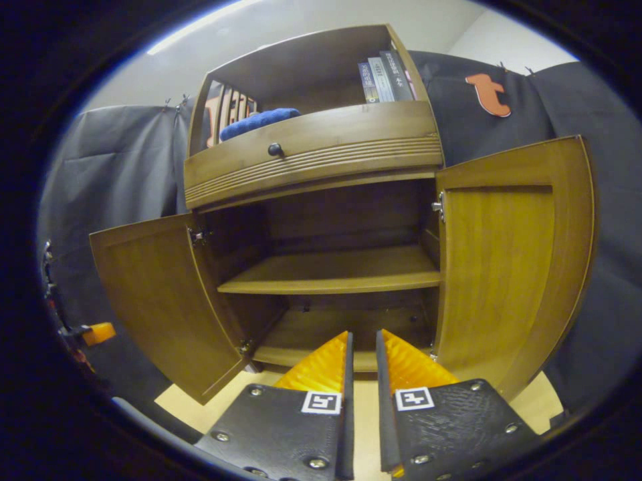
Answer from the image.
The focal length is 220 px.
The surface at (356, 275) sits 45.8 cm from the camera.
In this photo, of the surface at (489, 302) and the surface at (489, 125), the one closer to the camera is the surface at (489, 302).
In this image, the depth of the surface at (255, 337) is roughly 59.9 cm.
The surface at (489, 302) and the surface at (319, 222) sit about 57.3 cm from each other.
Going straight from the surface at (356, 275) to the surface at (489, 125) covers 81.3 cm.
